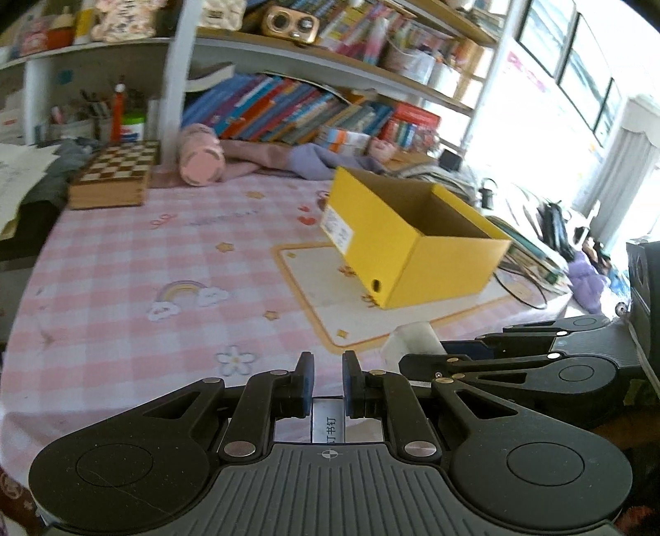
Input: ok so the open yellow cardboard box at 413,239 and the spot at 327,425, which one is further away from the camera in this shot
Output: The open yellow cardboard box
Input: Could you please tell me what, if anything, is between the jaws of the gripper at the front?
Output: A small white item with dark printed lettering appears between the jaws.
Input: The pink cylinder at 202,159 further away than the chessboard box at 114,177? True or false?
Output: True
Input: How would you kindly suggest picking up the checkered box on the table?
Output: Grip opposite sides and keep it level.
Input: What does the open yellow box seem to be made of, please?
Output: It seems to be made of cardboard.
